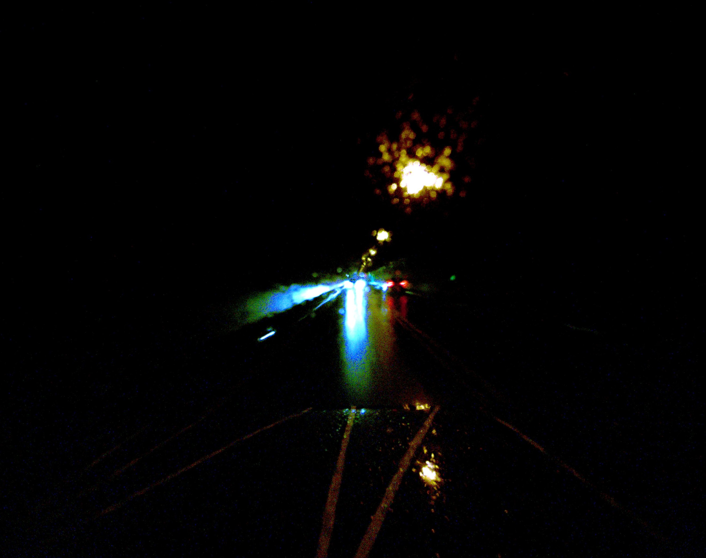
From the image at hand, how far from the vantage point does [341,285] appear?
2010 inches

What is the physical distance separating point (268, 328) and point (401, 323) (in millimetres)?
4563

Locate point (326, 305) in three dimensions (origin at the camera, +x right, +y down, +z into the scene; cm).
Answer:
(-173, 150, 1563)

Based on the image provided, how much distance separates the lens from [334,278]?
39.8 m

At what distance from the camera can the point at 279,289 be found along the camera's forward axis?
11257 mm

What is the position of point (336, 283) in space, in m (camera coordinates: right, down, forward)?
(-3.08, 0.33, 41.86)

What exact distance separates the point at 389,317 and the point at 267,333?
4.99 metres

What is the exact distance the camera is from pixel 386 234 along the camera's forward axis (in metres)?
19.4

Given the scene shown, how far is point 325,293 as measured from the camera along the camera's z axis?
25813 millimetres

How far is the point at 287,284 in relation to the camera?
12.8 metres

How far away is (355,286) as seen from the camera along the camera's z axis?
1466 inches

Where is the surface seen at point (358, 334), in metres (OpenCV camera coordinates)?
(0.12, 1.56, 7.42)

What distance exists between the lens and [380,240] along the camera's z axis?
73.4 ft

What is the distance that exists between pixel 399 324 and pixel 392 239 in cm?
1551

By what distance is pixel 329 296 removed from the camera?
21773 millimetres
